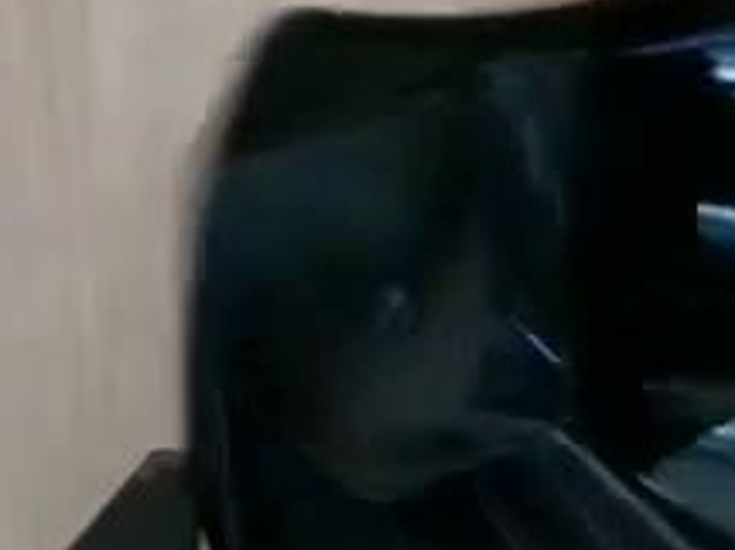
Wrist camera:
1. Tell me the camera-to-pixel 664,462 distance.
about 13.7 cm
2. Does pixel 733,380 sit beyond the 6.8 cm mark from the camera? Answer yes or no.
yes
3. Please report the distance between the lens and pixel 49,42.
about 17.8 cm
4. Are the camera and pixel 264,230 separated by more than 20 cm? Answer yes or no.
no
